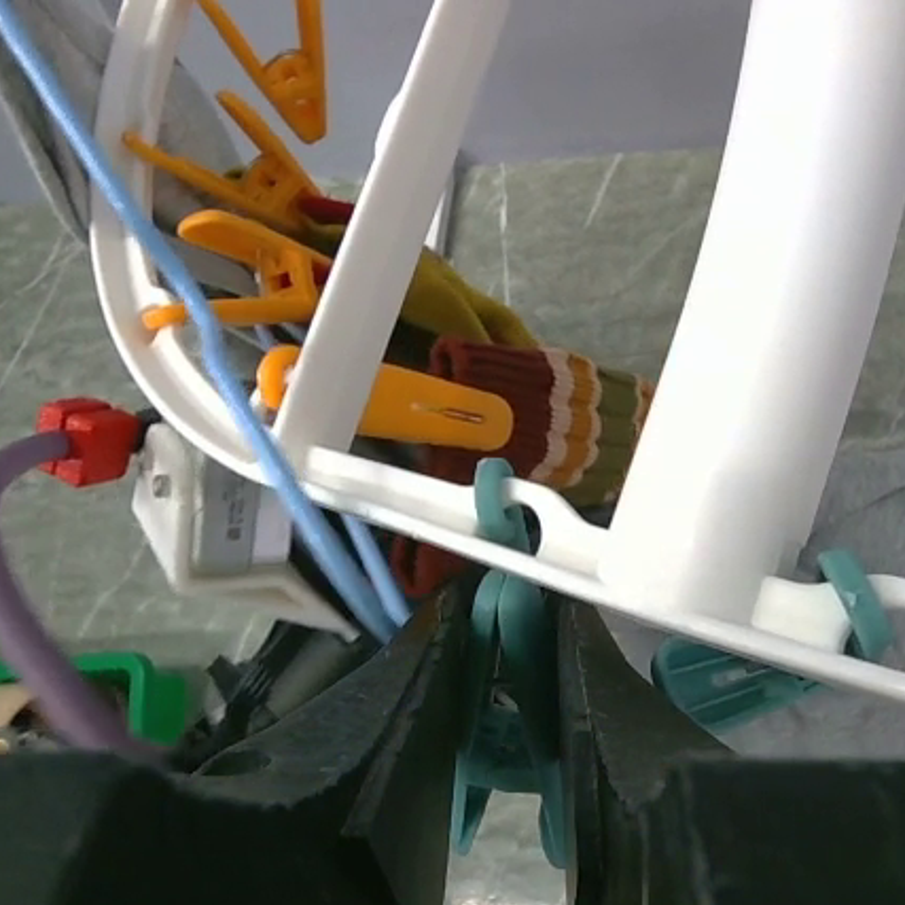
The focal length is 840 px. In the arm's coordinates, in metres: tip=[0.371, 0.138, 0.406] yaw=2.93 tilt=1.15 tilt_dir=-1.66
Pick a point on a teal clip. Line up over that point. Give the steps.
Teal clip: at (507, 753)
Where the gripper would land: (509, 607)
Error right in the picture ~ 0.001 m
Error up in the picture ~ -0.025 m
Picture right, in the arm's axes = (cos(yaw), sin(yaw)) = (cos(2.93), sin(2.93)) = (-0.978, 0.210)
Picture up, in the arm's axes = (-sin(yaw), cos(yaw)) = (-0.210, -0.978)
Move = error right * picture right + error up * picture up = 0.001 * (-0.978, 0.210) + (-0.025) * (-0.210, -0.978) = (0.004, 0.025) m
New position = tip + move = (0.371, 0.138) + (0.004, 0.025) = (0.375, 0.163) m
Length of the move = sqrt(0.004**2 + 0.025**2) = 0.025 m
Lined up before moving (within 0.02 m)? 0.025 >= 0.02, so no
